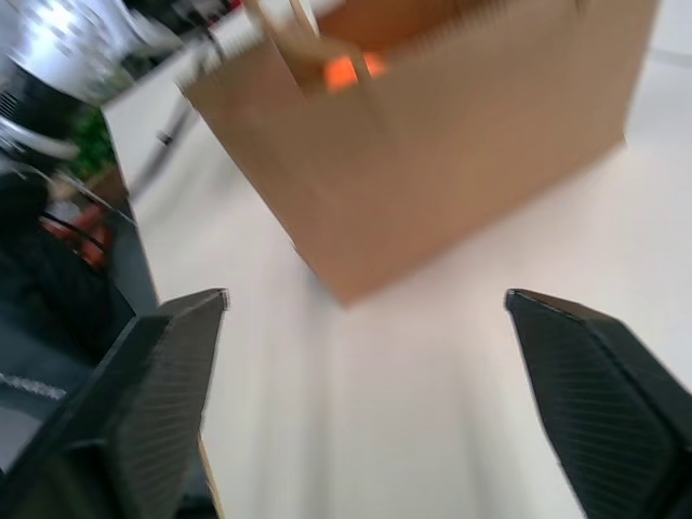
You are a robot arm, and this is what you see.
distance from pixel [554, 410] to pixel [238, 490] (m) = 0.180
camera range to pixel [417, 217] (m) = 0.220
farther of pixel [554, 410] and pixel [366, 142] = pixel [366, 142]
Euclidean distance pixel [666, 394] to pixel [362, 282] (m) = 0.184
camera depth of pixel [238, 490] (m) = 0.209
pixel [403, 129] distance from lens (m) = 0.179
